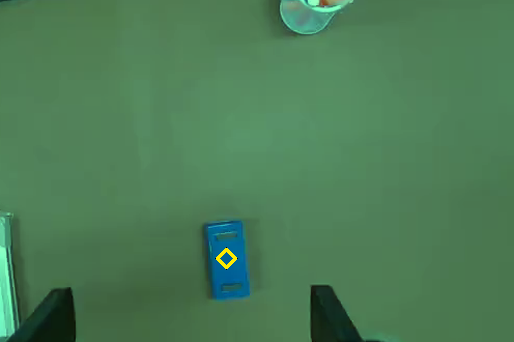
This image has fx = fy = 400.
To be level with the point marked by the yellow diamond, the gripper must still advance 40 centimetres.
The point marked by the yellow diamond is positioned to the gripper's right.
